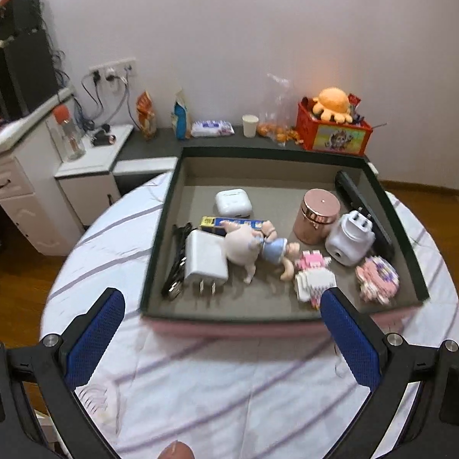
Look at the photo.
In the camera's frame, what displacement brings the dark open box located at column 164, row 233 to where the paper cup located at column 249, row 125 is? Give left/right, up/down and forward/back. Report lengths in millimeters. 195 millimetres to the right, 455 millimetres up, 773 millimetres forward
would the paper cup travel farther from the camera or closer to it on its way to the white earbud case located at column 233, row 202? Closer
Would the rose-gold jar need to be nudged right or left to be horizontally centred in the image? Left
